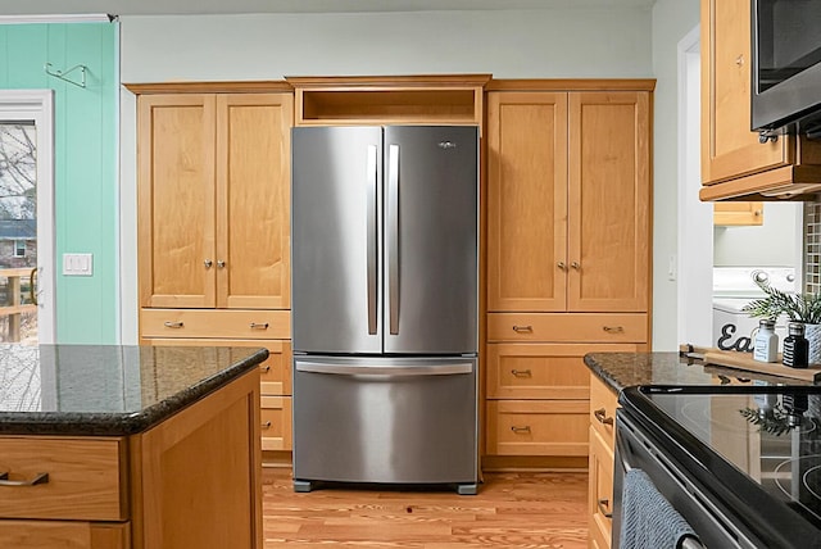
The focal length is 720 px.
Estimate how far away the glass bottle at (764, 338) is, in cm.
193.7
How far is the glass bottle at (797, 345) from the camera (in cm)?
184.8
